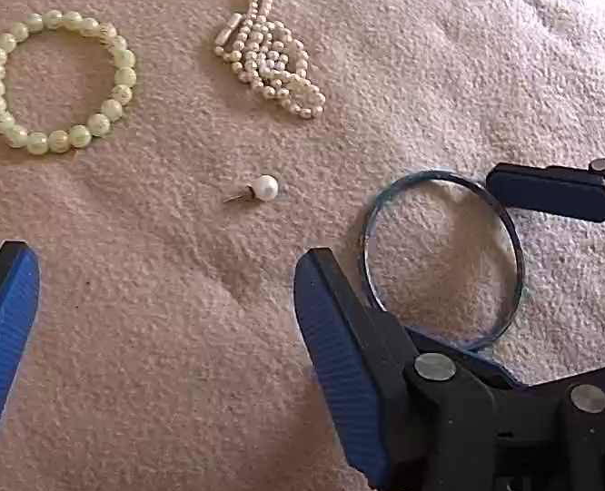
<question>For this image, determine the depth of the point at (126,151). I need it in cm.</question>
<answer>18.2 cm.</answer>
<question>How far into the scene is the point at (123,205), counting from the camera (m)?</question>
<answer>0.175 m.</answer>
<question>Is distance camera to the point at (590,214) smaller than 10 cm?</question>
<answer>No.</answer>
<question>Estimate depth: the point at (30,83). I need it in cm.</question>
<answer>17.8 cm.</answer>
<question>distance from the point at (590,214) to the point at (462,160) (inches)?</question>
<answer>2.3 in.</answer>
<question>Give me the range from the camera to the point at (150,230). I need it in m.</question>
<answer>0.175 m.</answer>
